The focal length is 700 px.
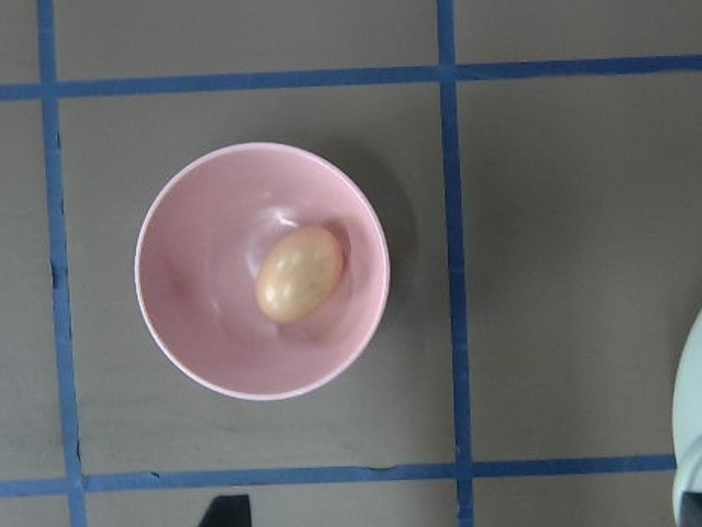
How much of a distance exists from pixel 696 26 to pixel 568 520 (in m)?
0.305

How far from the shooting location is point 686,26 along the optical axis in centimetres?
39.5

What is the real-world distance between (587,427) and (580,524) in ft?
0.197

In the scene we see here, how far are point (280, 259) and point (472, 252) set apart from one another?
11.4 centimetres

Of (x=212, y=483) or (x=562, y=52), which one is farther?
(x=212, y=483)

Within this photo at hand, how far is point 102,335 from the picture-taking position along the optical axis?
44.0 cm

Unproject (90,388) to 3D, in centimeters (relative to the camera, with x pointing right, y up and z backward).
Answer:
(-15.9, -7.6, -44.3)

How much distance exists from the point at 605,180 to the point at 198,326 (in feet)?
0.825

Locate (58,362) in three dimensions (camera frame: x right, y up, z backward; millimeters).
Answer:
(-178, -60, -443)

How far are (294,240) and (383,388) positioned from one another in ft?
0.348

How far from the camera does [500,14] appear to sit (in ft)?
1.328

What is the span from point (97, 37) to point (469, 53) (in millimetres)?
222

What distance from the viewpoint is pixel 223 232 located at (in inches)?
16.23

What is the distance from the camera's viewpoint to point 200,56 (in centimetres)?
42.3

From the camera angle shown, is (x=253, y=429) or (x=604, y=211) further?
(x=253, y=429)

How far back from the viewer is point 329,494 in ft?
1.419

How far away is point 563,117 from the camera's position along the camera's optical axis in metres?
0.405

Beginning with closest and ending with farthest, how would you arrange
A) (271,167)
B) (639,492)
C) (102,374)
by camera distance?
(271,167) < (639,492) < (102,374)

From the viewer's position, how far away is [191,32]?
42.3cm

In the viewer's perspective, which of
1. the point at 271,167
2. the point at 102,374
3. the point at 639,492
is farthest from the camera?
the point at 102,374

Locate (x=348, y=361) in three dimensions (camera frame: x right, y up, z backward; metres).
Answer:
(-0.001, -0.052, -0.373)

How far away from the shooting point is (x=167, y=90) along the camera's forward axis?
426 mm

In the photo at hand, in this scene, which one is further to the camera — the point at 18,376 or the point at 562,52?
the point at 18,376
